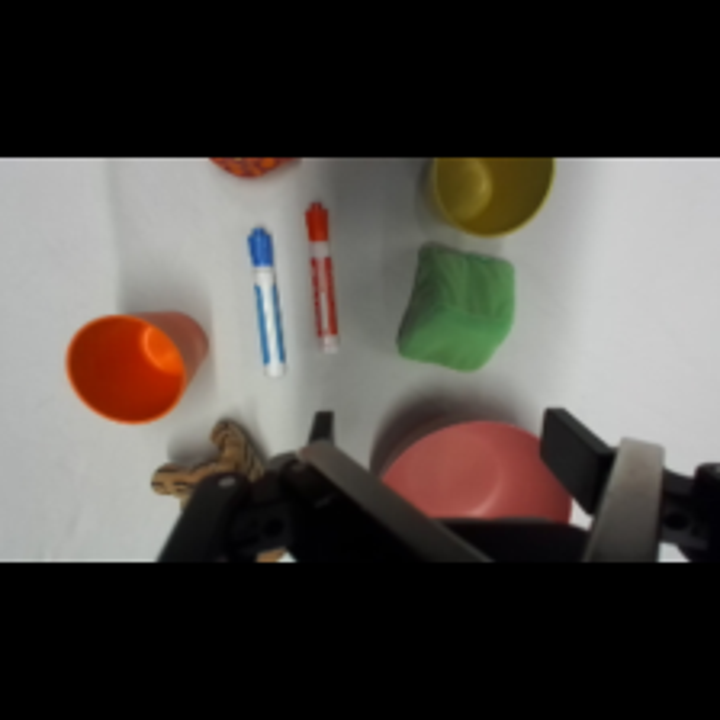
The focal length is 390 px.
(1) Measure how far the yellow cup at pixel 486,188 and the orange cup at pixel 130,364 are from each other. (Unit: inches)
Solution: 12.8
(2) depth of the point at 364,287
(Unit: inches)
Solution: 13.3
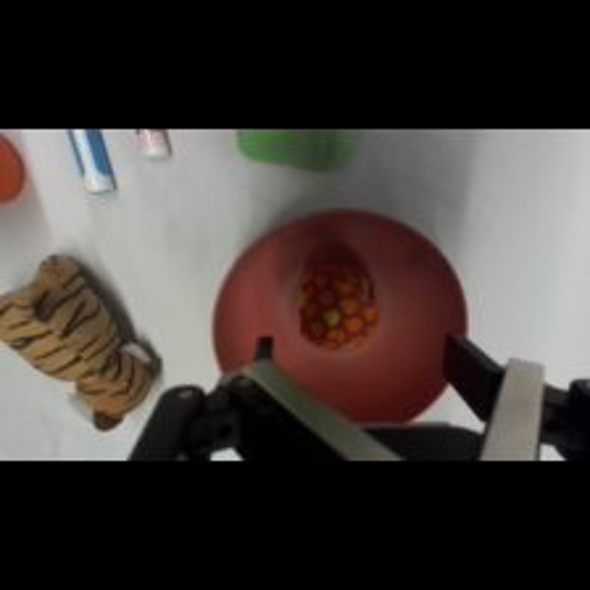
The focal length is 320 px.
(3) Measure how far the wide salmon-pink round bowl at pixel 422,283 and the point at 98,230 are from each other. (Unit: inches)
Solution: 10.1
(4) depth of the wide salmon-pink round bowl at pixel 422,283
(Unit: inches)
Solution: 9.1
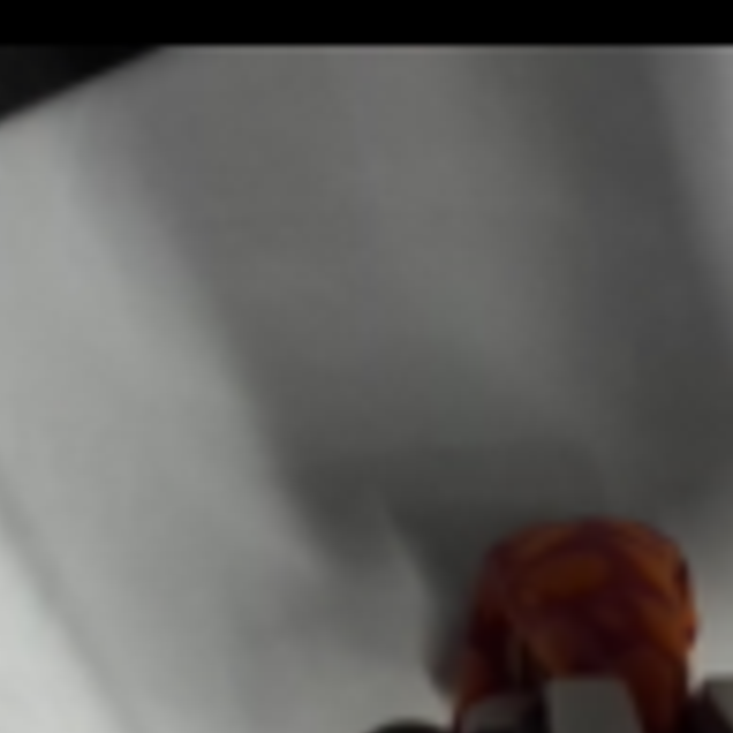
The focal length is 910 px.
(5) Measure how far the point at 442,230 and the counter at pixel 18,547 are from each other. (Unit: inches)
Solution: 3.9
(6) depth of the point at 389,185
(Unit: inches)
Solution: 6.3
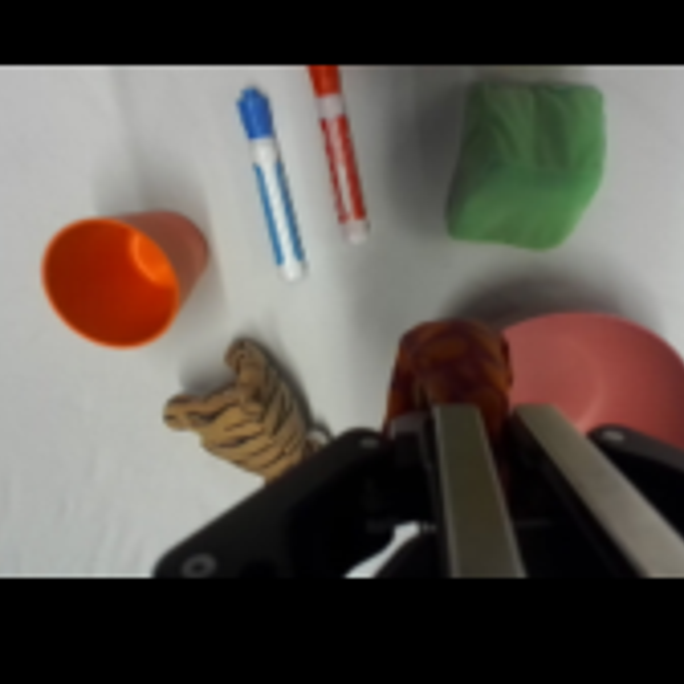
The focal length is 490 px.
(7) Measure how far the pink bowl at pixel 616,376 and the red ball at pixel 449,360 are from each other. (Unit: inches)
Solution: 10.7
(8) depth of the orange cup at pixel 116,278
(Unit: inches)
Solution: 13.2
